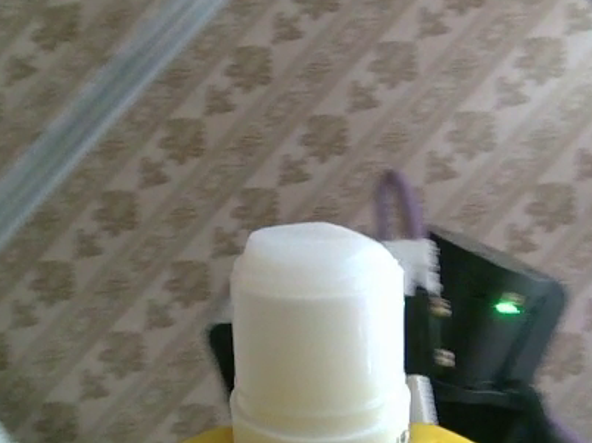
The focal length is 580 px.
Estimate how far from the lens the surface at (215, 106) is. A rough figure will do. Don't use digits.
Eighty centimetres.
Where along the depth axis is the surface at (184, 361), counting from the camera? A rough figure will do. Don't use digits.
Seventy-eight centimetres.
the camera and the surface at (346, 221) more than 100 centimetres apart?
No.
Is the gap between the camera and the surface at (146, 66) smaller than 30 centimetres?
No.
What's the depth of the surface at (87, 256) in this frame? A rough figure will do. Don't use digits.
Eighty centimetres.
